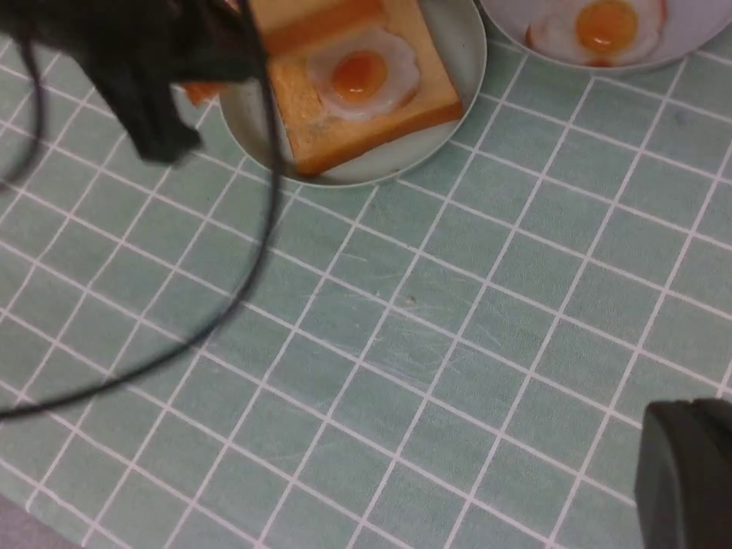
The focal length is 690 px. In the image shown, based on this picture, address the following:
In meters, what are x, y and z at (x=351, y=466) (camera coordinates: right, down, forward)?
(-0.008, 0.113, 0.407)

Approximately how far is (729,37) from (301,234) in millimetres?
310

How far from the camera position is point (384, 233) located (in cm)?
45.2

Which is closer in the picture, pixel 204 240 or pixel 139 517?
pixel 139 517

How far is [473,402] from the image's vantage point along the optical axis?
15.85 inches

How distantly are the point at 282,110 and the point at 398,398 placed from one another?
0.210m

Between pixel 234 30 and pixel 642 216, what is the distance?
0.258 m

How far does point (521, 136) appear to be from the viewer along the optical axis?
454 mm

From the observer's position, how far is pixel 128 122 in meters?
0.305

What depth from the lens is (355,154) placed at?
46.9 cm

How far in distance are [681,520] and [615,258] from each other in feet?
1.154

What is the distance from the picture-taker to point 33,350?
1.587ft

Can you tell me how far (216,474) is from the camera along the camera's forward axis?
42.5 centimetres

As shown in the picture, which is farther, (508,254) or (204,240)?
(204,240)

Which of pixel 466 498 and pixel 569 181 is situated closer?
pixel 466 498

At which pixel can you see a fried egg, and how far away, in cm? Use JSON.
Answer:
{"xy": [361, 72], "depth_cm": 46.4}

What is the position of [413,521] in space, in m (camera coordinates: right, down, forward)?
(0.027, 0.140, 0.389)

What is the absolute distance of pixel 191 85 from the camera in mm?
350
